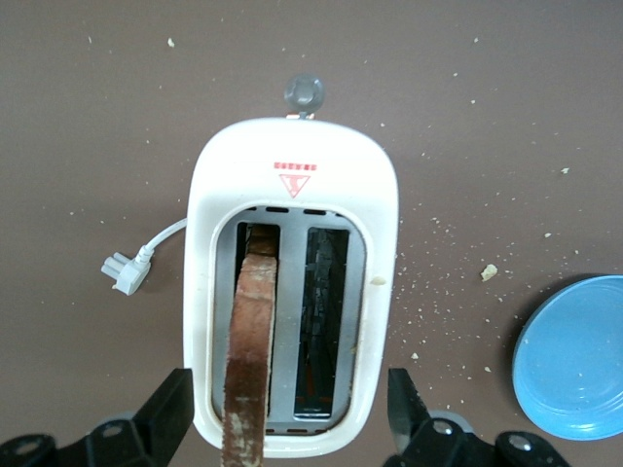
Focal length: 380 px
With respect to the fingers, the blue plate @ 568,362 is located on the right.
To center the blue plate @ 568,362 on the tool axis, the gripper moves 0.30m right and 0.10m down.
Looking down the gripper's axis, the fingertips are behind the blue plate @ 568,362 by 0.26m.
